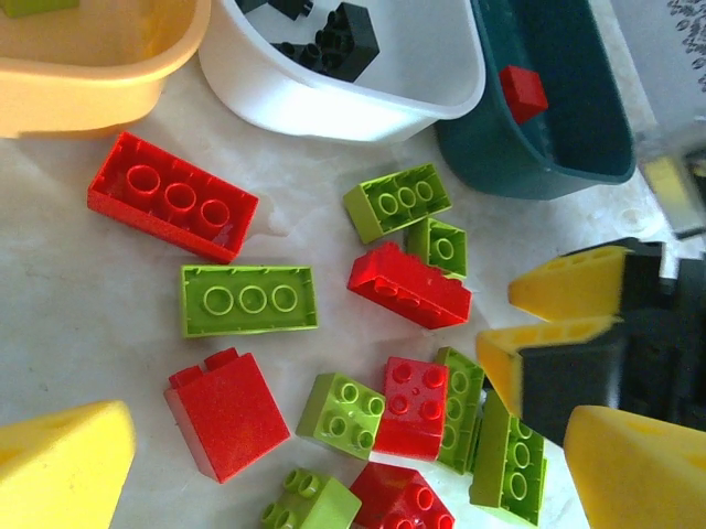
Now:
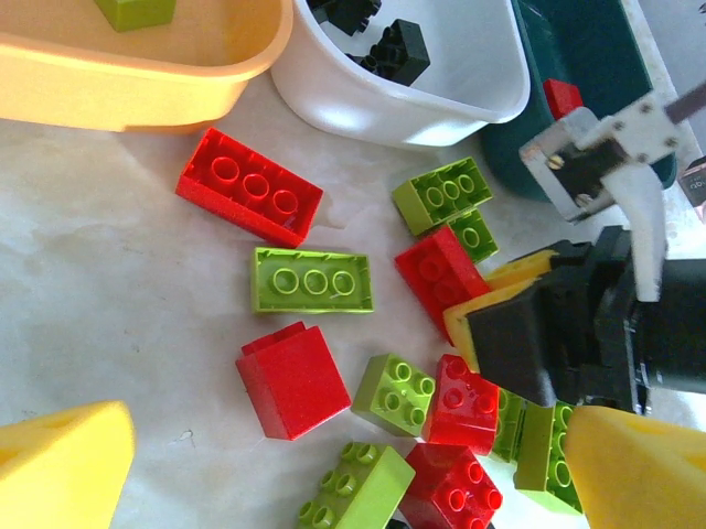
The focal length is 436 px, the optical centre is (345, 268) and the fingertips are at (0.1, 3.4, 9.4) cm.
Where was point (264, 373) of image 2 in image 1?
[193, 408]
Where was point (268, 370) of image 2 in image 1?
[197, 405]
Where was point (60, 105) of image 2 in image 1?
out of view
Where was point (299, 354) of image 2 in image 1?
[231, 386]
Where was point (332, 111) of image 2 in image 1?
[268, 109]
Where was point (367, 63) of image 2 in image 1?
[309, 52]
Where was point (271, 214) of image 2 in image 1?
[199, 228]
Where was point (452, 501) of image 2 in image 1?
out of view
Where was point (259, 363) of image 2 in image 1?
[187, 397]
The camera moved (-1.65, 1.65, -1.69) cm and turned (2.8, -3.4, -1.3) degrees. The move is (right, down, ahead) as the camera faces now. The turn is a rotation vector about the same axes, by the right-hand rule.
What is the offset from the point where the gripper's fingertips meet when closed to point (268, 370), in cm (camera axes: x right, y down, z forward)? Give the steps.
Match in image 1: (197, 405)
Lens distortion: small
Corrected for the turn = (197, 405) rotated by (-2.8, 3.4, 1.3) degrees = (220, 423)
Disparity in y = 423 - 370 = 53 px
Pixels from centre = 423 - 268 = 155 px
Depth = (focal length · move down - pixels from centre · move ahead) / disparity = (436 · 1.65 - 155 · (-1.69)) / 53 = (719.4 - (-261.95)) / 53 = 981.35 / 53 = 18.5 cm
Right of the camera = (x - centre x) · depth / focal length = (268 - 345) · 18.5 / 436 = -3.3 cm
Down from the camera = (y - centre y) · depth / focal length = (370 - 268) · 18.5 / 436 = 4.3 cm
From the fingertips = (right, down, depth) - fingertips = (-3.3, 4.3, 18.5) - (0.1, 3.4, 9.4) = (-3.4, 0.9, 9.1) cm
If I closed now, would that point be between the fingertips? no
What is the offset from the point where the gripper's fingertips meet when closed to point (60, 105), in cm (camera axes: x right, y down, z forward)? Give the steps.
Match in image 1: out of view, so can't triangulate
Depth ≈ 17.1 cm
Right of the camera ≈ -11.4 cm
Down from the camera ≈ -6.5 cm
From the fingertips = (right, down, depth) - fingertips = (-11.4, -6.5, 17.1) - (0.1, 3.4, 9.4) = (-11.5, -9.9, 7.7) cm
If I closed now, would that point be between the fingertips? no
